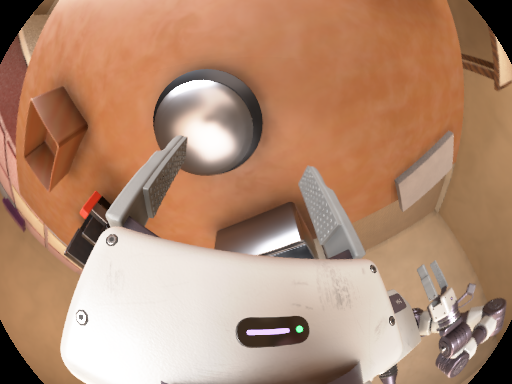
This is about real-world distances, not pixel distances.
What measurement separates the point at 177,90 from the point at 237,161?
4.45 inches

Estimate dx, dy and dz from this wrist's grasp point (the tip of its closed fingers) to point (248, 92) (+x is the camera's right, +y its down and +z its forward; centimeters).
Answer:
(-0.1, -9.1, 3.5)

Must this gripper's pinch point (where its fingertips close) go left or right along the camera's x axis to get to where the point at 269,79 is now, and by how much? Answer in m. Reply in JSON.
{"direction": "right", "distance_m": 0.024}

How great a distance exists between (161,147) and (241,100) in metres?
0.12

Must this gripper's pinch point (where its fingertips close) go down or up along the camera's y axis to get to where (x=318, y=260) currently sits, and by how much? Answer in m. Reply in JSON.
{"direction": "down", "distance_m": 0.050}

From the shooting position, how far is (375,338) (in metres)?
0.03

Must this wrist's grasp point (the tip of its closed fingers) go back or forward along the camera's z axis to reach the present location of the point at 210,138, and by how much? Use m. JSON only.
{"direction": "forward", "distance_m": 0.040}

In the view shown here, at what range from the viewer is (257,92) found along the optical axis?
7.69 inches

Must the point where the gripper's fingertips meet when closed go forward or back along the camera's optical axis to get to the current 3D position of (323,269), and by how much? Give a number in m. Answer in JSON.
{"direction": "back", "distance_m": 0.093}

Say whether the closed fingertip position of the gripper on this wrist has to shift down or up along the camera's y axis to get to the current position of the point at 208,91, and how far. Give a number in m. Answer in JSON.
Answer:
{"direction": "up", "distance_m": 0.078}

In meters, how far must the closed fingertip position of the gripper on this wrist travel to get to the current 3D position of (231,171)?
0.13

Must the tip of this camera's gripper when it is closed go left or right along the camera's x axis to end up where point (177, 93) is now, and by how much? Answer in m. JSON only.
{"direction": "left", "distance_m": 0.077}

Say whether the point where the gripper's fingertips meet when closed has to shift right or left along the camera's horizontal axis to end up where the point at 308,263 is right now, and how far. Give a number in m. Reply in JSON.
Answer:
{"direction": "right", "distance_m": 0.025}

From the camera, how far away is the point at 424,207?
1.62 metres

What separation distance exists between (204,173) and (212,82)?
115mm

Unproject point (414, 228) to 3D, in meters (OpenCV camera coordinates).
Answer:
(2.412, 0.555, 1.795)

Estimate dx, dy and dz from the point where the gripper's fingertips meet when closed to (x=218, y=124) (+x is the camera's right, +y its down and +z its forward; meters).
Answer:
(-0.033, -0.048, 0.031)

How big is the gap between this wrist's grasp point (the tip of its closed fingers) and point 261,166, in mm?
125

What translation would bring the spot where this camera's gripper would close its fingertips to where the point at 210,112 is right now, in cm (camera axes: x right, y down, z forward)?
(-4.1, -5.9, 2.2)

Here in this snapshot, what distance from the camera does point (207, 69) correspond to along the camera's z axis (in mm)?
158
